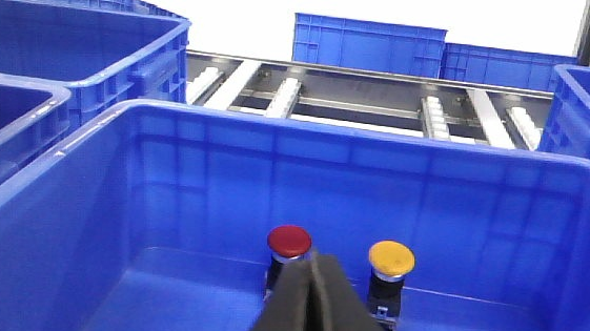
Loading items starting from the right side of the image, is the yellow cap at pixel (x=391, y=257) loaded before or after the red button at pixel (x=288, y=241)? Before.
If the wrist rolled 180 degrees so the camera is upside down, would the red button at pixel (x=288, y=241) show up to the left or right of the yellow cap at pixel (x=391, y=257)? Right.
